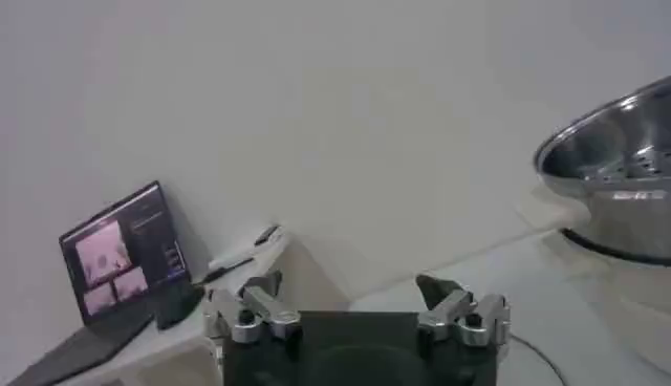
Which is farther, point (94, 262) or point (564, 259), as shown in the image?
point (94, 262)

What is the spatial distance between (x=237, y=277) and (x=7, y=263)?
2.935ft

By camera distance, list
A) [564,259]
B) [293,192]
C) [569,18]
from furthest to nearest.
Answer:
1. [293,192]
2. [569,18]
3. [564,259]

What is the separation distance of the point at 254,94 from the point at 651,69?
69.5 cm

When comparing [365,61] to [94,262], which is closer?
[365,61]

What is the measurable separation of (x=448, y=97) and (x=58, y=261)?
3.694 ft

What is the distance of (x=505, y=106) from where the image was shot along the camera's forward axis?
24.10 inches

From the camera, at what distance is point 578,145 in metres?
0.425

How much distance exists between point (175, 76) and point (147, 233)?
38.3cm

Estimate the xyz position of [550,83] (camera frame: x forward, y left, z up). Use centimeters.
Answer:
(58.5, -36.5, 19.4)

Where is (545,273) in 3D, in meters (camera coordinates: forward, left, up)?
(0.544, -0.331, -0.120)

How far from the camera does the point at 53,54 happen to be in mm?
833

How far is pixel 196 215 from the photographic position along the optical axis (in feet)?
2.745

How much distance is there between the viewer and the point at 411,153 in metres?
0.675

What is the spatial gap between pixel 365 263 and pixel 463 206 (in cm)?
24.0

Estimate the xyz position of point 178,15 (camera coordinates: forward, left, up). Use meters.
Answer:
(0.731, 0.336, 0.388)

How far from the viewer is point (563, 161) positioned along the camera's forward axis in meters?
0.417

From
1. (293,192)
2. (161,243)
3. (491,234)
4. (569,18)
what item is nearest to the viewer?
(569,18)

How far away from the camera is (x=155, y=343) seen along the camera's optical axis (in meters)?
0.533

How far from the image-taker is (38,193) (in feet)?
3.106

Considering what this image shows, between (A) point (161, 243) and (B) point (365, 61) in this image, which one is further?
(A) point (161, 243)

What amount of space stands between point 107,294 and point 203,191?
40.2 cm

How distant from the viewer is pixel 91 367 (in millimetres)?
572
